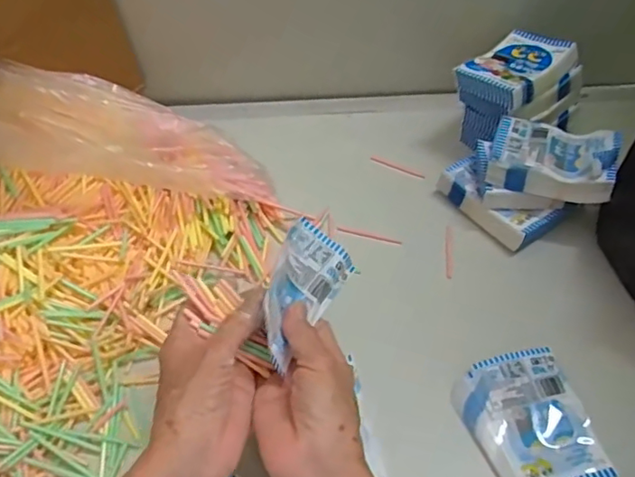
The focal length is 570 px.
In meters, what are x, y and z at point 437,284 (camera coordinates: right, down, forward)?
(0.111, 0.042, 0.523)

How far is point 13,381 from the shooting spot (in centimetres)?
44.3

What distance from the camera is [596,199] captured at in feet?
1.633

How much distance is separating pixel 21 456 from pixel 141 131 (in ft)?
0.991

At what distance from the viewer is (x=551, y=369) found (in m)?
0.442

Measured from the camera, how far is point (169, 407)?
0.324 meters

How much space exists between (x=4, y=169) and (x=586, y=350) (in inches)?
21.59

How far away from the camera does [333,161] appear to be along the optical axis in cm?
62.3

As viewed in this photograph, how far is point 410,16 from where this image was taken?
2.802 ft

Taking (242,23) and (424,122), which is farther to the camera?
(242,23)

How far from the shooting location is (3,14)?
1.773 feet

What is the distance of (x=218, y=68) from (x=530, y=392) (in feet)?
2.009

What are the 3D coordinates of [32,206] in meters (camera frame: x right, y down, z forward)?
(-0.269, -0.030, 0.532)

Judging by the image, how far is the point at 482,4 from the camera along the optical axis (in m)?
0.880

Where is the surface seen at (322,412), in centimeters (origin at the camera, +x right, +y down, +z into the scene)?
(0.3, 10.0, 32.5)

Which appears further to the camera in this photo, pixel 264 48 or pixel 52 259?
pixel 264 48

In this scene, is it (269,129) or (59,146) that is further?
(269,129)

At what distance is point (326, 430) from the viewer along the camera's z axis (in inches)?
12.63

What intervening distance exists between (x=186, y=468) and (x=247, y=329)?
9.2 centimetres

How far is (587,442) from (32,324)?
1.437 ft

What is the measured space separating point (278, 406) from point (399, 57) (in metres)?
0.636

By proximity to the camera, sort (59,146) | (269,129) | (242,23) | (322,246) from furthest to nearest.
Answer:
1. (242,23)
2. (269,129)
3. (59,146)
4. (322,246)

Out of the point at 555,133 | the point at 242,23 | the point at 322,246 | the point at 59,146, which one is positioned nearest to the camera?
the point at 322,246
